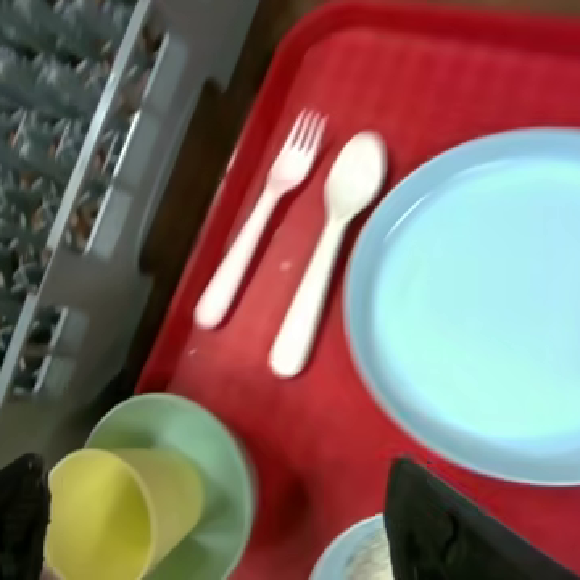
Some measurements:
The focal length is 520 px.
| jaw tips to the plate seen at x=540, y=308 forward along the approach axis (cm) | 18 |
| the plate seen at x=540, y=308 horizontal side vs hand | right |
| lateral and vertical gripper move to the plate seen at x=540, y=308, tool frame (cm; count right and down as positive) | [18, 6] |
